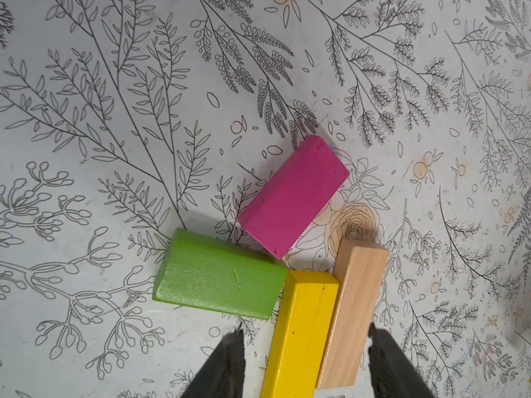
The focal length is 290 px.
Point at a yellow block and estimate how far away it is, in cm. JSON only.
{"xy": [309, 290], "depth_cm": 16.9}
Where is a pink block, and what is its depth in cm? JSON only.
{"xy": [289, 201], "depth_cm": 15.5}
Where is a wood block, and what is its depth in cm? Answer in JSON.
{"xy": [361, 264], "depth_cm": 18.0}
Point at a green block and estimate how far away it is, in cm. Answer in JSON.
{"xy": [218, 276], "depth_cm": 14.4}
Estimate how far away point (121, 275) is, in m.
0.139
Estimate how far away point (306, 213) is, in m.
0.159
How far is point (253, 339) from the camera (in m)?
0.175
